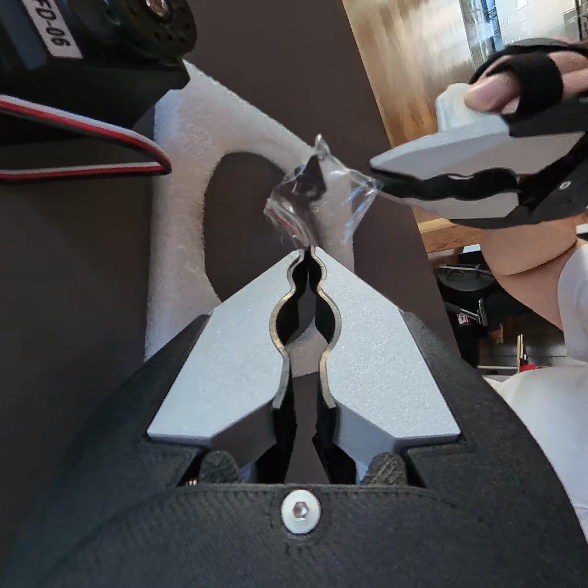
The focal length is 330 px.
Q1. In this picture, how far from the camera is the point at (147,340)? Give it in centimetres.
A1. 11.2 centimetres

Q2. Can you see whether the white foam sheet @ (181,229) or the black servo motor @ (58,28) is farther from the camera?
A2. The white foam sheet

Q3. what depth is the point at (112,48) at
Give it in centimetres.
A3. 7.4 centimetres

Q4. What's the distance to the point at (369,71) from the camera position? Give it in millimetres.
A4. 2878 millimetres

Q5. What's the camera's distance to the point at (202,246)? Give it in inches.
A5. 4.7 inches

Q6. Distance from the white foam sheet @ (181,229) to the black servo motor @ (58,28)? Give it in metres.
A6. 0.057 metres

